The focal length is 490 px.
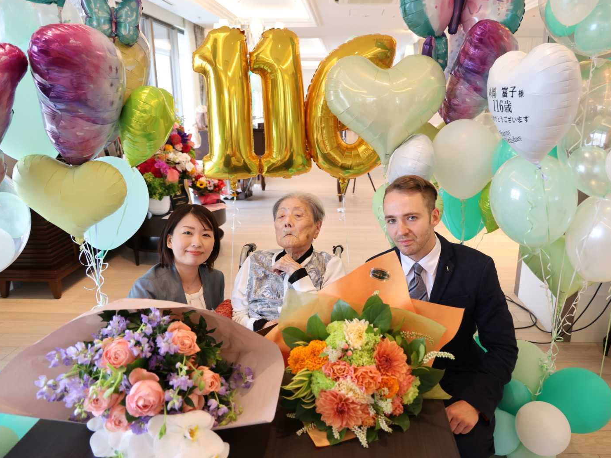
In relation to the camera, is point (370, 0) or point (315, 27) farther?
point (315, 27)

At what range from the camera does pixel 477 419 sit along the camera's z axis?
56.9 inches

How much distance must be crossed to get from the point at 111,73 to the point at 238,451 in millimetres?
1016

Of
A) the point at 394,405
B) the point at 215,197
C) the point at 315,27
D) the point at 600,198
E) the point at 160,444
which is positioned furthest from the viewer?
the point at 315,27

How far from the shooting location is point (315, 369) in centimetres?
99

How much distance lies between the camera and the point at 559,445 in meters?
1.73

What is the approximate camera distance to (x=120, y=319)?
91 centimetres

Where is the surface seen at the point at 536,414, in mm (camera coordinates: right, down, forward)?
(825, 661, 1735)

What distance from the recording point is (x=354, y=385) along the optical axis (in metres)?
0.94

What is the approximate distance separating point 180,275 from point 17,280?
2.58m

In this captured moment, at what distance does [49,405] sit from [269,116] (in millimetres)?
1225

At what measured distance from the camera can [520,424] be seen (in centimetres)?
176

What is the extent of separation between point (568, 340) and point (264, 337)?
2.63 m

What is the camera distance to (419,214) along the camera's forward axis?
145cm

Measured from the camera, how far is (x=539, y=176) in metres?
1.52

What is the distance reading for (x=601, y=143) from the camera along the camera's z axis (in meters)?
1.47

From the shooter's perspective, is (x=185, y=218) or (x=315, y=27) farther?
(x=315, y=27)

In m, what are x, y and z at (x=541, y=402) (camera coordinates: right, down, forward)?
(0.87, 0.64, 1.79)

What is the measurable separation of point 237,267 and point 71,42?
3528 millimetres

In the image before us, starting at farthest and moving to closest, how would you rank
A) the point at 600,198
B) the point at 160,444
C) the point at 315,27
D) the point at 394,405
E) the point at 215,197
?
the point at 315,27 > the point at 215,197 > the point at 600,198 > the point at 394,405 > the point at 160,444

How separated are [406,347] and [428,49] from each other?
1253mm

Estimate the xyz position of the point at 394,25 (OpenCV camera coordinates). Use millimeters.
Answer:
(1770, -4041, 9702)

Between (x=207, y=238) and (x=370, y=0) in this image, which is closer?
(x=207, y=238)
